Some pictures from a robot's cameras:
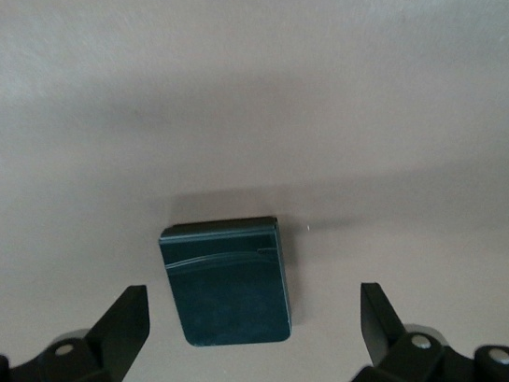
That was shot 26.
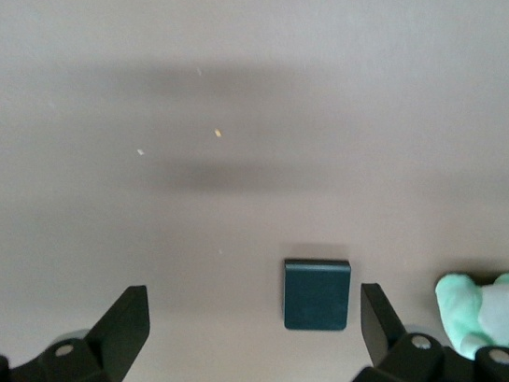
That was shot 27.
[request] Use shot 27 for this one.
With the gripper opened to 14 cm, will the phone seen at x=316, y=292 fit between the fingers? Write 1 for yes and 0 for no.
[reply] 1
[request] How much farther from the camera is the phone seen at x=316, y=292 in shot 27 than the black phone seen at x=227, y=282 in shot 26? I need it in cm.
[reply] 17.6 cm
